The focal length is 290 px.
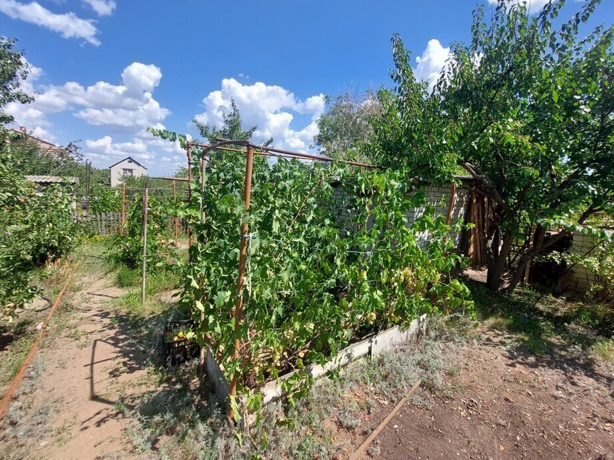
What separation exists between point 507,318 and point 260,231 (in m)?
4.16

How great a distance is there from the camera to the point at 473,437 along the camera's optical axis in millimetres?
2177

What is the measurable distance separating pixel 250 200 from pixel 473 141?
3626mm

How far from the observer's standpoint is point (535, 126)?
154 inches

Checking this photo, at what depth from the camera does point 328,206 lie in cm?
339

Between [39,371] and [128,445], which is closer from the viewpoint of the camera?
[128,445]

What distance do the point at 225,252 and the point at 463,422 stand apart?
238 cm

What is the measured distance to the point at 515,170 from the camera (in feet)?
14.5

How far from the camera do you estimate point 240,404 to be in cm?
214

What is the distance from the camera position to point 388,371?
2.89 meters

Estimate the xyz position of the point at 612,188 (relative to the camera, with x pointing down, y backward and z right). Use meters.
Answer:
(-0.52, -3.45, 3.87)

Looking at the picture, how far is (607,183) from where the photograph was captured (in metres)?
3.49

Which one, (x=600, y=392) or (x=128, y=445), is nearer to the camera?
(x=128, y=445)

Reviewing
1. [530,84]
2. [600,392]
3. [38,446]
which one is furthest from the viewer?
[530,84]

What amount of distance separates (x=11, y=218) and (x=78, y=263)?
381 cm

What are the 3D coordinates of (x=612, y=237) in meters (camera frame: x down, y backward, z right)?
(0.09, -3.23, 3.62)

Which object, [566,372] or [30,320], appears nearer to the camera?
[566,372]

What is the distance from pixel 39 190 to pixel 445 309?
6959 millimetres

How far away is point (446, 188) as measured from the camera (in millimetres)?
4916

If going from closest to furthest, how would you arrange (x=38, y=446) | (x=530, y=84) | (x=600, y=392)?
(x=38, y=446), (x=600, y=392), (x=530, y=84)

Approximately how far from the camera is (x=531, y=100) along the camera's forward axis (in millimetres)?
4085

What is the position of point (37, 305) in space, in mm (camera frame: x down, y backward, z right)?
(1107, -4408, -3952)

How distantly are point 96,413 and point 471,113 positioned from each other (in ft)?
18.7
